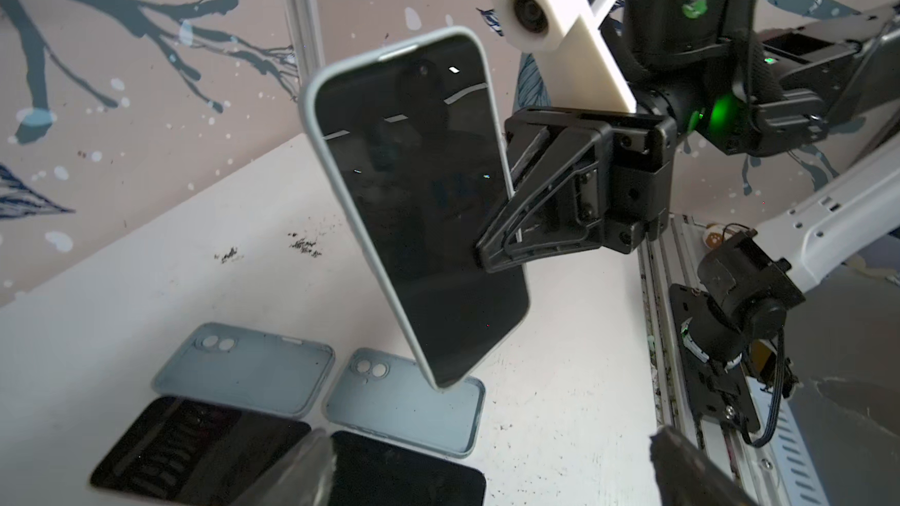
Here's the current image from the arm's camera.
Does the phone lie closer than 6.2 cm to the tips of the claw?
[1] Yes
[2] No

[2] No

